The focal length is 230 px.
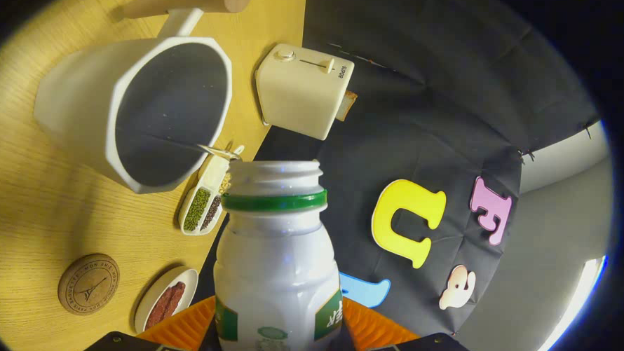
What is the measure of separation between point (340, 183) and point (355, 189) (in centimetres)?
6.0

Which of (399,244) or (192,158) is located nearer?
(192,158)

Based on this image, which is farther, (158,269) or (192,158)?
(158,269)

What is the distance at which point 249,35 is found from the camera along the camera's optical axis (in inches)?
11.98

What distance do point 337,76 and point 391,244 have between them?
2.244ft

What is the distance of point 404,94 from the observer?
1009 mm

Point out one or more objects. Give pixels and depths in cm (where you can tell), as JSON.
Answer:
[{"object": "wooden table", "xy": [9, 176]}, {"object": "white plastic bottle", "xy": [277, 281], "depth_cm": 7.3}, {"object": "cup", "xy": [142, 109]}]

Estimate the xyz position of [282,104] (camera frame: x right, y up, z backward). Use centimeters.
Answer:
(-5.5, 16.9, -44.7)

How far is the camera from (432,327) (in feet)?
2.364

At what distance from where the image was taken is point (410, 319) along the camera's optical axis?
718mm

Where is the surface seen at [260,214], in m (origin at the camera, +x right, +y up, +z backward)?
(-0.018, -0.016, -0.079)

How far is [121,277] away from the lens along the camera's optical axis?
0.203 metres

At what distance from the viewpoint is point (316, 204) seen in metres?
0.088

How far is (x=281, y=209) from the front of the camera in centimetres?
8.0

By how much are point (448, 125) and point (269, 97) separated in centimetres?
98.9

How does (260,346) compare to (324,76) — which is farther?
(324,76)

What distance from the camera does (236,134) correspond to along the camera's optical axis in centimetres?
46.3

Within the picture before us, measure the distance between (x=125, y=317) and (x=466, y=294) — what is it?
1301mm
